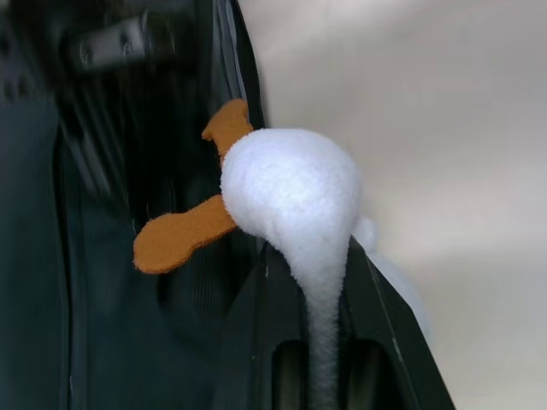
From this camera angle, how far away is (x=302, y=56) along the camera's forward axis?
19.9cm

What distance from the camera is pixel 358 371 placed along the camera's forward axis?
0.060 m

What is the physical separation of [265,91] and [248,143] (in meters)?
0.138

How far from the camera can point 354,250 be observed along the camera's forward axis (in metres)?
0.072

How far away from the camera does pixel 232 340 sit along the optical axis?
0.060m

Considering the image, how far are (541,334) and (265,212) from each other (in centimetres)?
11.3

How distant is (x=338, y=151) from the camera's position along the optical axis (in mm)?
77

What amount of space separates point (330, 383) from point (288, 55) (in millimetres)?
188

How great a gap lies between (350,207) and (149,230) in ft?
0.214

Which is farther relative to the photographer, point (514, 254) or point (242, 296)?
point (514, 254)

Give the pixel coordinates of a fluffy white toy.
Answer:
(295, 191)

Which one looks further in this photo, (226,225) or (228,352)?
(226,225)

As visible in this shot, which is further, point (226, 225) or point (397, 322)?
point (226, 225)

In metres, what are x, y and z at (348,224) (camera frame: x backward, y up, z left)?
(-0.069, -0.004, -0.015)

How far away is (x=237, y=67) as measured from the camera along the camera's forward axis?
0.590 ft

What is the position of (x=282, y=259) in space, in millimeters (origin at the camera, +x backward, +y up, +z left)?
(-69, -11, -2)

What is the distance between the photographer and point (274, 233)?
6.8 cm

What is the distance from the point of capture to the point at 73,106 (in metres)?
0.129
